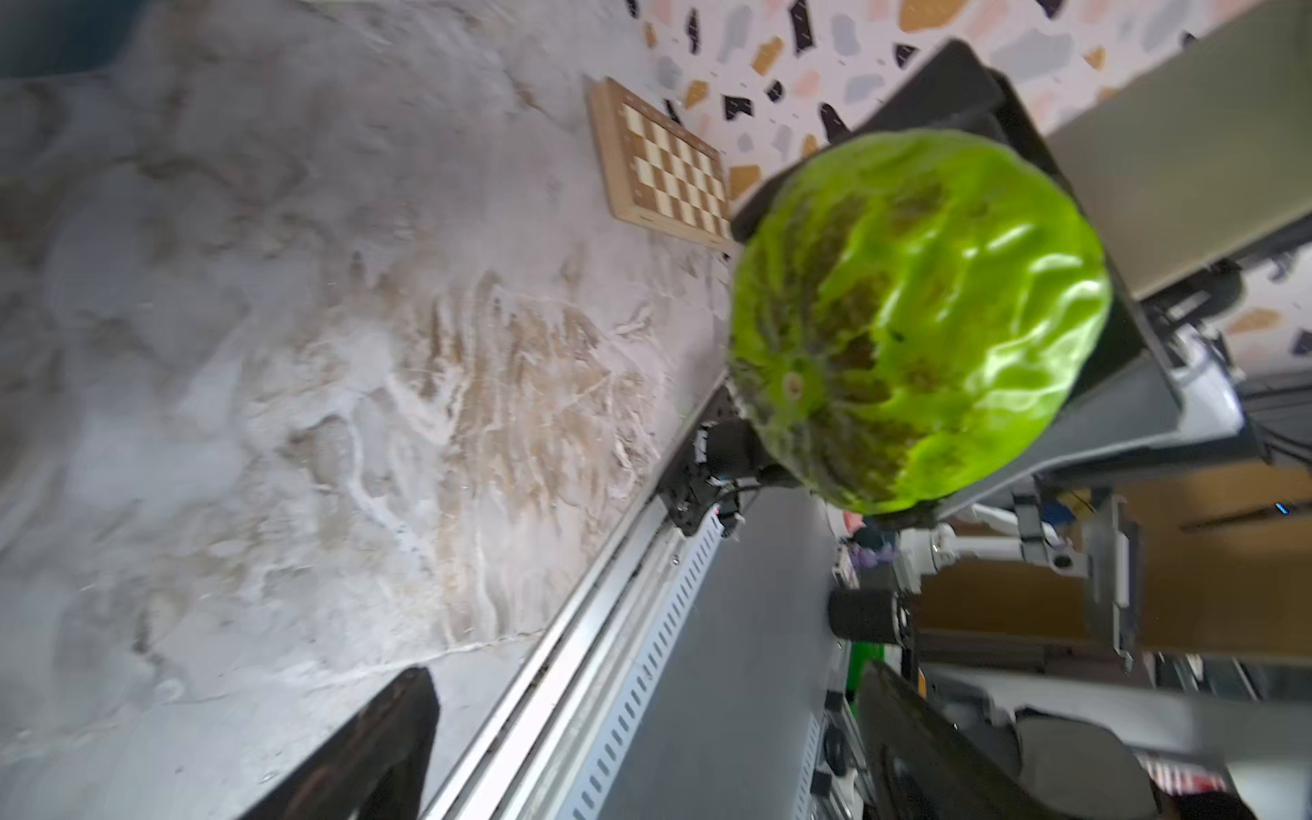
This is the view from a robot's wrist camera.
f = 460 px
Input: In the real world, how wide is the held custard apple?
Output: 2.4 inches.
